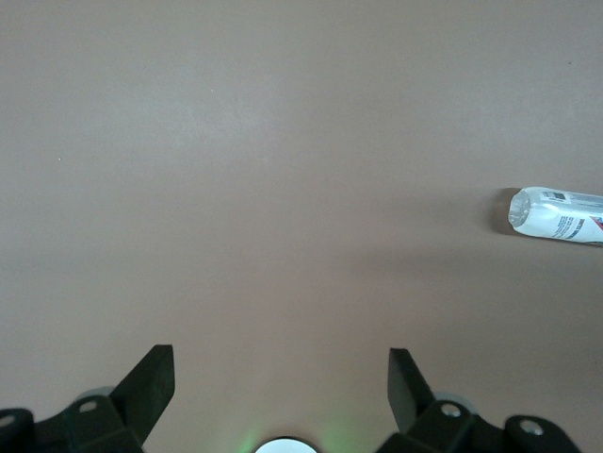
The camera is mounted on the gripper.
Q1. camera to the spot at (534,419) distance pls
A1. Around 9.7 cm

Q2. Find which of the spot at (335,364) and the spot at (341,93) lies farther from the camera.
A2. The spot at (335,364)

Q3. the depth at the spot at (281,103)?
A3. Around 57.8 cm

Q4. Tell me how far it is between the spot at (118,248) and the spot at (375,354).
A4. Around 49.4 cm

